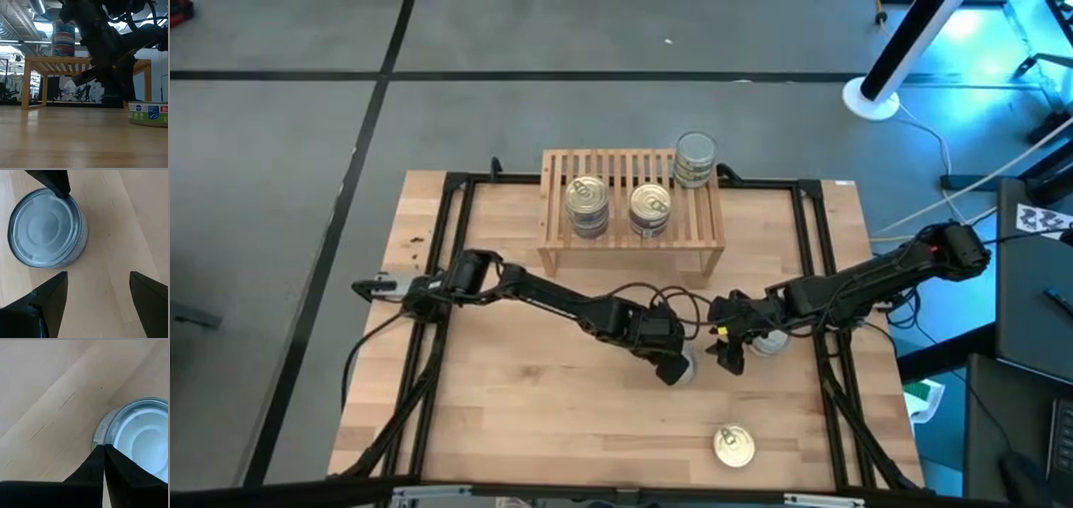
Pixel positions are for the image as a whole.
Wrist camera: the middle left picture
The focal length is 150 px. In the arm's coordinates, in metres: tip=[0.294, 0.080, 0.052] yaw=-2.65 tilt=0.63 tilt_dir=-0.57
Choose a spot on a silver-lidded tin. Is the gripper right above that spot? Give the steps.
Silver-lidded tin: pixel (48, 229)
Where the gripper would land: (112, 280)
Gap right in the image: about -0.067 m
Gap up in the image: about 0.057 m
Image right, in the arm's axes = (cos(yaw), sin(yaw)) = (cos(-2.65), sin(-2.65)) = (-0.882, -0.472)
Image up, in the arm's axes = (-sin(yaw), cos(yaw)) = (0.472, -0.882)
Move = gap right * image right + gap up * image up = -0.067 * (-0.882, -0.472) + 0.057 * (0.472, -0.882) = (0.086, -0.019) m
New position = tip + move = (0.294, 0.080) + (0.086, -0.019) = (0.380, 0.061) m
Length of the move = sqrt(0.086^2 + (-0.019)^2) = 0.088 m
Lined up (within 0.02 m)? 0.088 >= 0.02, so no
